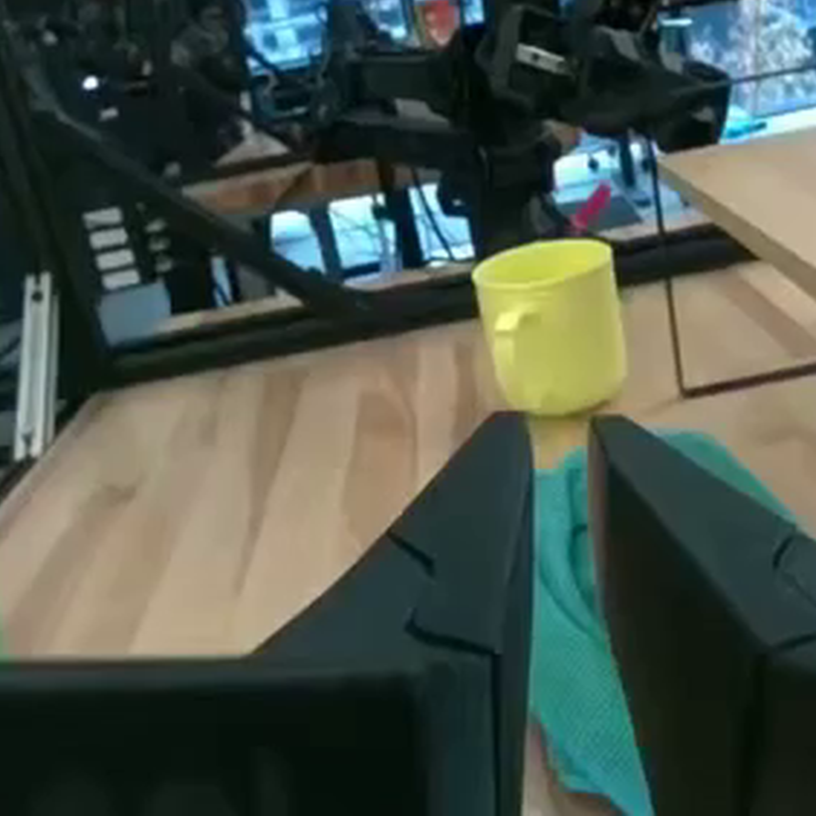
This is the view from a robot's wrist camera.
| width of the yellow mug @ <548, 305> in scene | 8 cm |
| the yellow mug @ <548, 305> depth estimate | 54 cm |
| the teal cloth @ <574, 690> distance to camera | 31 cm |
